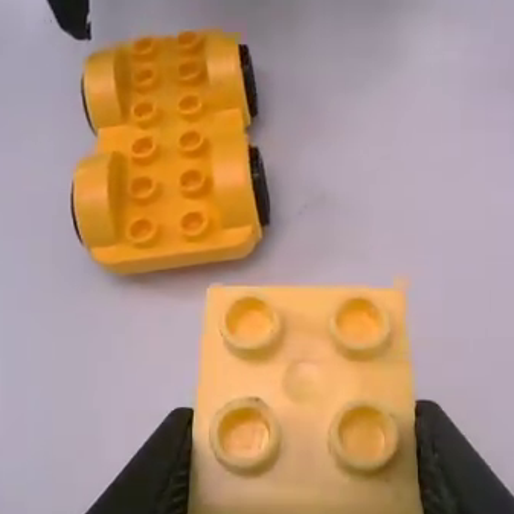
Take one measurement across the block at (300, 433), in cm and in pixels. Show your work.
Actual span ≈ 3.1 cm
Opposite edges: (192, 433), (414, 433)
Span in pixels = 414 - 192 = 222 px
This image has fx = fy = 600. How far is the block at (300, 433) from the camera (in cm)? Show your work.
Depth = focal length * actual span / span in pixels = 600 * 3.1 / 222 = 8.4 cm
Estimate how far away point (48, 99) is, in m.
0.246
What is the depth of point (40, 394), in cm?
18.4
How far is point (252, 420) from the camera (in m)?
0.085
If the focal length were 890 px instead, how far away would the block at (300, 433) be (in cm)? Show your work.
Depth = focal length * actual span / span in pixels = 890 * 3.1 / 222 = 12.4 cm
